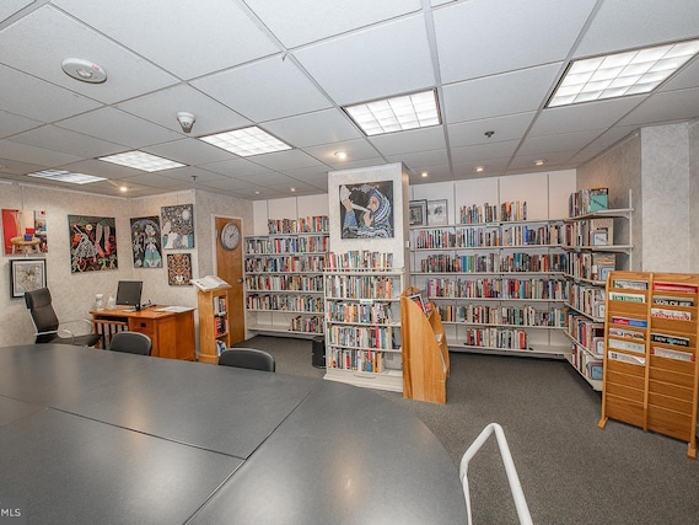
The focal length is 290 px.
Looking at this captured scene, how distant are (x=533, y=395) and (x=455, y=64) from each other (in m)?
3.43

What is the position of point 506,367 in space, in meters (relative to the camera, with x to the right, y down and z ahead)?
(2.18, 1.47, 4.27)

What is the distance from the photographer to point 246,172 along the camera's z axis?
3.82m

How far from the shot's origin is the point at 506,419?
292 cm

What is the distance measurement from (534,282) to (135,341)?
5008mm

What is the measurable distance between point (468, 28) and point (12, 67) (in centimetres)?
243

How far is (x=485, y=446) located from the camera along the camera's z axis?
2.46 meters

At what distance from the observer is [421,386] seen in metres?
3.28

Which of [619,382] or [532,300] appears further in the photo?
[532,300]

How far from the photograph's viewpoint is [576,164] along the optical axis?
166 inches

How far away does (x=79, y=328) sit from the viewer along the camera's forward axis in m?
4.45

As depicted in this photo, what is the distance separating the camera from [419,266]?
5.14 meters

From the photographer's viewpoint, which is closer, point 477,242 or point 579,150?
point 579,150

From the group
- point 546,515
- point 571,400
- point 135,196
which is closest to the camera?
point 546,515

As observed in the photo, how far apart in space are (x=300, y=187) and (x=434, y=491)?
4589 mm

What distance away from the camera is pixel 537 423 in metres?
2.86

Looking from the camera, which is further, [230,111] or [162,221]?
[162,221]

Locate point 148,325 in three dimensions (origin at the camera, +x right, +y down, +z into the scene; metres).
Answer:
(-2.91, 0.90, 4.08)

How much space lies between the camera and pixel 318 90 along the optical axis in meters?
1.94

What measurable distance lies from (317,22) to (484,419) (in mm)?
3366

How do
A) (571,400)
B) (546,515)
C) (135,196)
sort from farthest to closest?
(135,196), (571,400), (546,515)

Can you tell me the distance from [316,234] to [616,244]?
4.14m

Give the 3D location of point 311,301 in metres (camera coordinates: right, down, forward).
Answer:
(-0.73, 0.73, 5.45)
